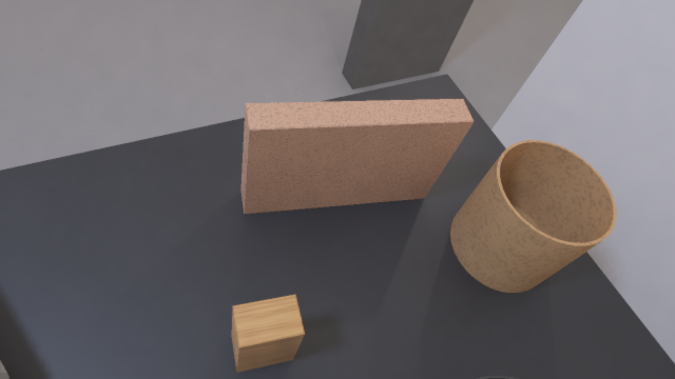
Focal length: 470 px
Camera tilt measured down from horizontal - 54 degrees
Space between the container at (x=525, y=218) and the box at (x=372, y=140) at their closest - 1.3 inches
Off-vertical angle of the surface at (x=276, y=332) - 89 degrees
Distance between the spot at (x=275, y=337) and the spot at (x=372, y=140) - 6.4 inches
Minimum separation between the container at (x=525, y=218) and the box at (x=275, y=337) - 6.7 inches
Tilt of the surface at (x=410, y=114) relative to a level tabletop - 0 degrees
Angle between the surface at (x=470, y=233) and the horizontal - 89 degrees
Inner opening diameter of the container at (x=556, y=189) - 3.8 inches
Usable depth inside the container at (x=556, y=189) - 3.5 inches
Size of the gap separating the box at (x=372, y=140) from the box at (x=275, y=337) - 4.1 inches
